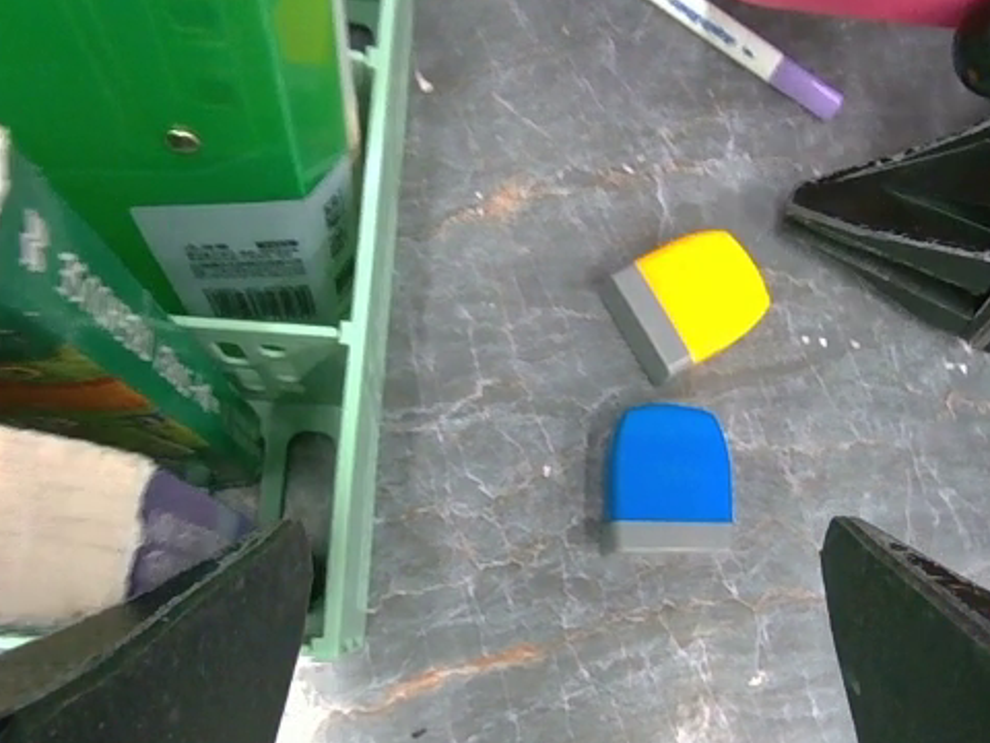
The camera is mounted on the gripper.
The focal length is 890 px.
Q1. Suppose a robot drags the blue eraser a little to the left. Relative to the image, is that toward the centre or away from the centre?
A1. toward the centre

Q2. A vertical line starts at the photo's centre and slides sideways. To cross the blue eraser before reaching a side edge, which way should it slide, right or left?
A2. right

